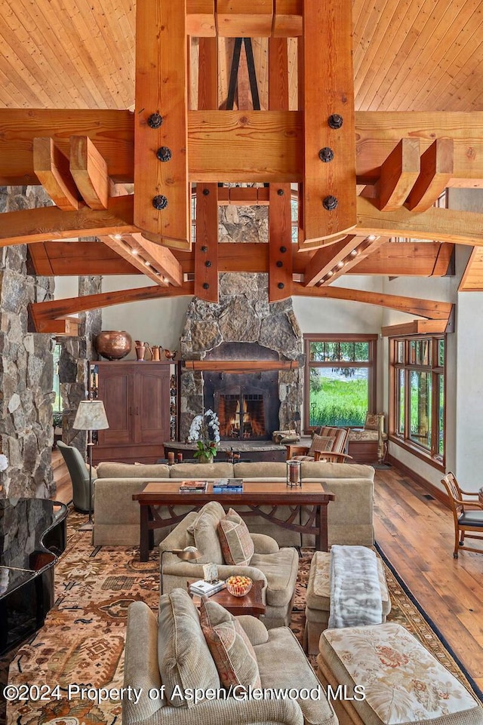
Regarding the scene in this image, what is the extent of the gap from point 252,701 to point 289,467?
3162 mm

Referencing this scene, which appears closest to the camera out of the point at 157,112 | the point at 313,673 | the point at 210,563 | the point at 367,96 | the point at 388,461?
the point at 157,112

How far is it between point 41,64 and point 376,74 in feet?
10.2

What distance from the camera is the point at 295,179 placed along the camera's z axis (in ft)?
6.92

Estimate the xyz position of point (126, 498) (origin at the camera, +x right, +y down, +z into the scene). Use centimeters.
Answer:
(-122, 144, 529)

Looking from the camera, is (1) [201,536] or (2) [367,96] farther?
(2) [367,96]

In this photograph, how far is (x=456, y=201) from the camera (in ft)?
20.4

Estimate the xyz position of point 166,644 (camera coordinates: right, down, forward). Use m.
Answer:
(-0.32, 1.22, 2.16)

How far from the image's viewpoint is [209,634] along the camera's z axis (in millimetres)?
2258

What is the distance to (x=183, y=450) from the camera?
8.94 meters

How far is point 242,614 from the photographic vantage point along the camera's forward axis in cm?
306

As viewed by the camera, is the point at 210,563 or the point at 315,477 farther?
the point at 315,477

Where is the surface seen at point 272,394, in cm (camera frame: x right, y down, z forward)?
(59, 63, 968)

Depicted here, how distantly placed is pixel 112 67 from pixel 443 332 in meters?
4.95

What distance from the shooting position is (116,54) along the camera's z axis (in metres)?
4.82

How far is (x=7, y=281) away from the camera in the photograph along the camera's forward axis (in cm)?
557

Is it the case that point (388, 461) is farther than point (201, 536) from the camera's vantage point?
Yes

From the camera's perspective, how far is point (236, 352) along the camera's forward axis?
31.5ft

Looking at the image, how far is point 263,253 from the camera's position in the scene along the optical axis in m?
5.69

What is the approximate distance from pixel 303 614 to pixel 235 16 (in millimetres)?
3959

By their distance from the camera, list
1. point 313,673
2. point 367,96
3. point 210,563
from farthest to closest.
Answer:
point 367,96 → point 210,563 → point 313,673

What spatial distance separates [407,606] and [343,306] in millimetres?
6874

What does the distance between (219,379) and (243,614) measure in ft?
22.0
